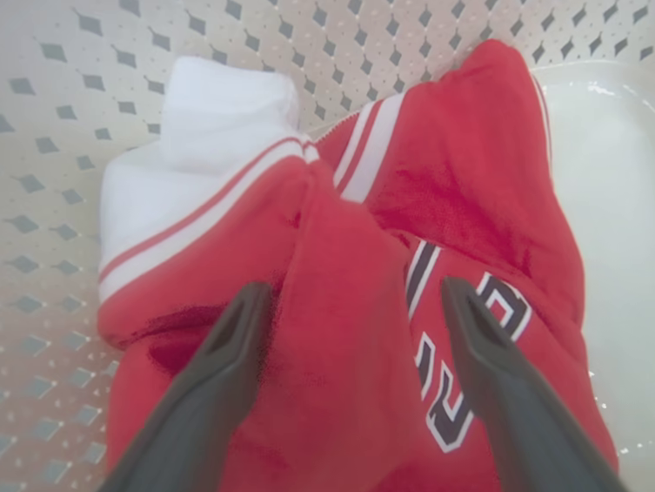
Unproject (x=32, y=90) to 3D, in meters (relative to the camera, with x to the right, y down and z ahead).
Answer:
(-0.105, -0.056, 0.160)

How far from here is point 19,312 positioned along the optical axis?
0.162 meters

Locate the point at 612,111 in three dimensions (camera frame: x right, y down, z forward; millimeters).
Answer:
(138, -65, 193)

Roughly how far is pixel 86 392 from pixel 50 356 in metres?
0.020

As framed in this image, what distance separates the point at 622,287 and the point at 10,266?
264mm

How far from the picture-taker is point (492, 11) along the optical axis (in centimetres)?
18.4

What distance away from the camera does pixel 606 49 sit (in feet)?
0.594

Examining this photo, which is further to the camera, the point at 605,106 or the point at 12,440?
the point at 605,106

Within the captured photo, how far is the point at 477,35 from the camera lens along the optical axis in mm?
194

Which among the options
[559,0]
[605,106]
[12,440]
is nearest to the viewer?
[12,440]

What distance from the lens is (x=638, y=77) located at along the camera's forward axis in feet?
0.582

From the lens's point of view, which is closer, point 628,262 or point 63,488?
point 63,488

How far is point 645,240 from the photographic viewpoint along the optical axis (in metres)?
0.190

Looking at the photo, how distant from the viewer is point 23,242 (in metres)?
0.168

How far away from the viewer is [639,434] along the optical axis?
0.637 ft

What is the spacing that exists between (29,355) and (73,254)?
4.5cm

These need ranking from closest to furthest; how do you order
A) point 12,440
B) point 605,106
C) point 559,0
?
point 12,440, point 559,0, point 605,106

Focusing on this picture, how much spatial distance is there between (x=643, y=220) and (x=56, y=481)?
0.267 metres

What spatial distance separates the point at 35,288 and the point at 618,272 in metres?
0.258

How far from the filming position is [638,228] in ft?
0.631

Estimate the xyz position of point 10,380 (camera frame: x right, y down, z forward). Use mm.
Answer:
(-108, 46, 151)

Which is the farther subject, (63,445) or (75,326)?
(75,326)

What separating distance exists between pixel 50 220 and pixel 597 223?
0.246 metres
